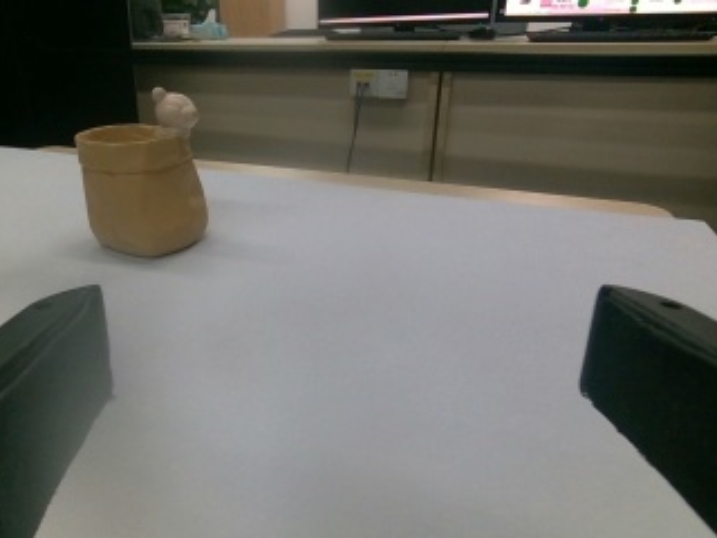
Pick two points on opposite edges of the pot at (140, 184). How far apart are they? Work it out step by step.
Physical span ≈ 7.3 cm
Opposite edges: (84, 179), (196, 168)
Apparent span = √((196 - 84)² + (179 - 168)²) = 113 px
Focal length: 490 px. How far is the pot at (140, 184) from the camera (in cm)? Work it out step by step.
Depth = focal length × physical span / apparent span = 490 × 7.3 / 113 = 31.7 cm
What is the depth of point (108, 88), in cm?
127.8
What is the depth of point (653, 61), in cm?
107.1
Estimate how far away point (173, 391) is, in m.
0.216
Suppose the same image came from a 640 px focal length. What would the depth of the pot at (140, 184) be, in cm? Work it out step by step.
Depth = focal length × physical span / apparent span = 640 × 7.3 / 113 = 41.3 cm
